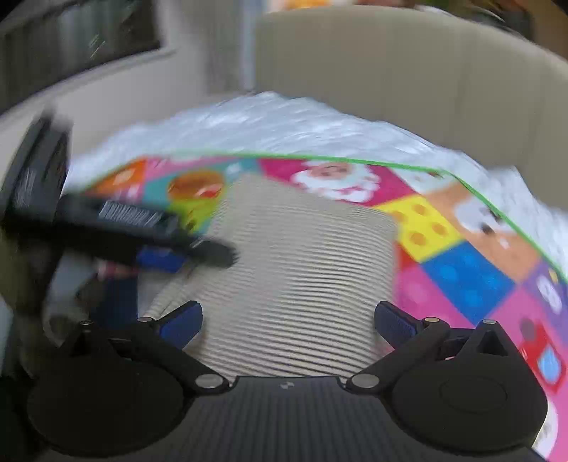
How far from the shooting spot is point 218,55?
1253mm

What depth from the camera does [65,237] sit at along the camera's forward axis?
0.111m

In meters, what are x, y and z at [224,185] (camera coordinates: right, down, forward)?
(-0.089, -0.079, 0.360)

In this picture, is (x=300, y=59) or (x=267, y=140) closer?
(x=267, y=140)

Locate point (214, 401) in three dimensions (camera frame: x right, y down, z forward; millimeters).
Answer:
(-16, 35, 49)

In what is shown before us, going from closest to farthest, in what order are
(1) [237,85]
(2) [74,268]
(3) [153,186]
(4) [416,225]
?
(2) [74,268]
(4) [416,225]
(3) [153,186]
(1) [237,85]

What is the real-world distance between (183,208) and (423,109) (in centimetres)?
53.9

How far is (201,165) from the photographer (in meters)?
0.402

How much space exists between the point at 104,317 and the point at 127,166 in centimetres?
32.6

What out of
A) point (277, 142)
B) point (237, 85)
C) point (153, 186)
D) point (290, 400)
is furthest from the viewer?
point (237, 85)

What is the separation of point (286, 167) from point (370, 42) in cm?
43.7

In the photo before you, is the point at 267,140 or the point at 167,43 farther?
the point at 167,43

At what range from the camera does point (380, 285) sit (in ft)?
0.493

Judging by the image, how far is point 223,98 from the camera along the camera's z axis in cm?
136.7

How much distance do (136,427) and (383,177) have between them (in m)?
0.396

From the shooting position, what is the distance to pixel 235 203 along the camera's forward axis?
8.32 inches

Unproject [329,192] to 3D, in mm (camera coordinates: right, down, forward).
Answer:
(54, -64, 343)

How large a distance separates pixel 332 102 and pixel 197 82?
1.137 meters

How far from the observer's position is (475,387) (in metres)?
0.045

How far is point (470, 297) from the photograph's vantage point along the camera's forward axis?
0.716 feet

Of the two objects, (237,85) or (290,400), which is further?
(237,85)

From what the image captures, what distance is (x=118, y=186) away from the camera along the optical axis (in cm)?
36.4

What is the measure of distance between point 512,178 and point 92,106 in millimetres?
1773
